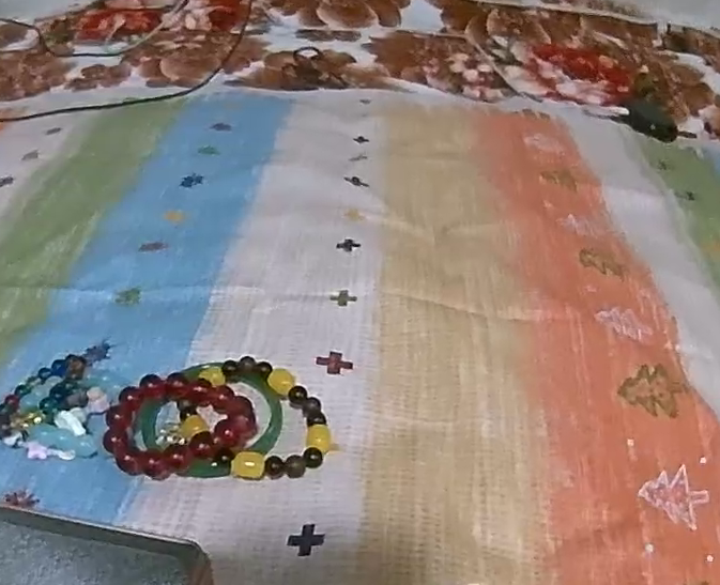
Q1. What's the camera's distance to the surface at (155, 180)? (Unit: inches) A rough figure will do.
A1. 22 inches

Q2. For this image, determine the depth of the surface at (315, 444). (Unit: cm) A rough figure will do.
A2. 31 centimetres

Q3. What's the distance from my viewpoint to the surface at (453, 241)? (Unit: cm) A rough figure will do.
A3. 47 centimetres

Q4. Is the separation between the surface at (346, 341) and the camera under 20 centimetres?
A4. no

